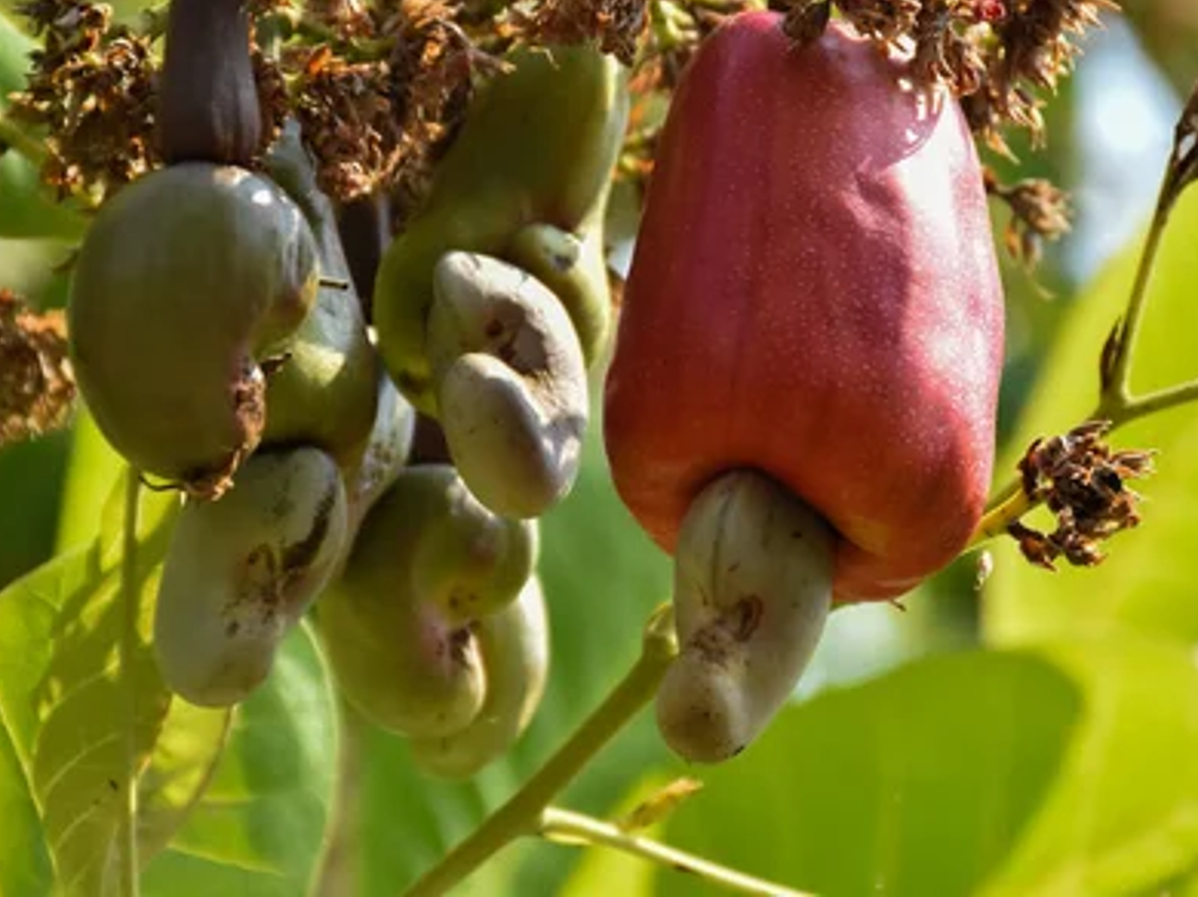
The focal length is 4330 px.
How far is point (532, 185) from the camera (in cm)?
49.5
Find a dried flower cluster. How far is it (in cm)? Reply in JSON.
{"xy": [959, 7], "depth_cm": 49.9}
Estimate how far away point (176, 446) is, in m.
0.453
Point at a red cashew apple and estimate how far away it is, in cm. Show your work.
Position in the image: (815, 302)
Endpoints: (772, 13), (846, 597)
Size in pixels = sqrt((846 - 772)^2 + (597 - 13)^2) = 589 px
Actual size: about 6.5 cm
Distance from the camera = focal length * actual size / size in pixels = 4330 * 6.5 / 589 = 47.8 cm
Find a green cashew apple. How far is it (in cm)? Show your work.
Position in the image: (514, 204)
Endpoints: (397, 382), (606, 59)
Size in pixels = sqrt((606 - 397)^2 + (382 - 59)^2) = 385 px
Actual size: about 4.4 cm
Distance from the camera = focal length * actual size / size in pixels = 4330 * 4.4 / 385 = 49.5 cm
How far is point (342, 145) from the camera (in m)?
0.482
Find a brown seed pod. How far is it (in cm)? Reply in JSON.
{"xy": [207, 69], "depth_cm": 46.5}
